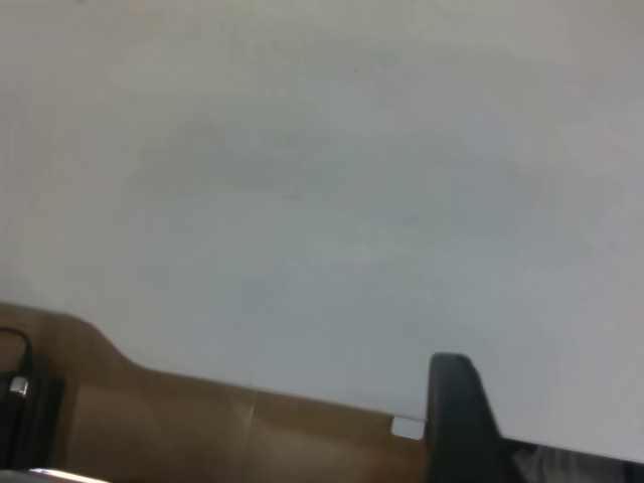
- For the log: distance between the surface at column 474, row 212 and the surface at column 590, row 52, in mm? No need to be exact.
- about 156 mm
- Distance of the surface at column 516, row 361 from the lens, in mm? No need to be exact.
- about 398 mm
- the depth at the surface at column 176, row 223, in mm? No need to be exact.
- about 427 mm
- Find the distance between the surface at column 474, row 212 and the camera. [mm] No need to be exact.
- about 426 mm
- Now find how far the surface at column 176, row 223 is from the surface at column 552, row 176. [mm] No need to be exact.
- about 266 mm
- What's the depth to the surface at column 590, row 52, in mm? No need to be exact.
- about 459 mm
- Could you estimate how far the surface at column 552, row 176 is from the camera, in mm? No need to be exact.
- about 433 mm
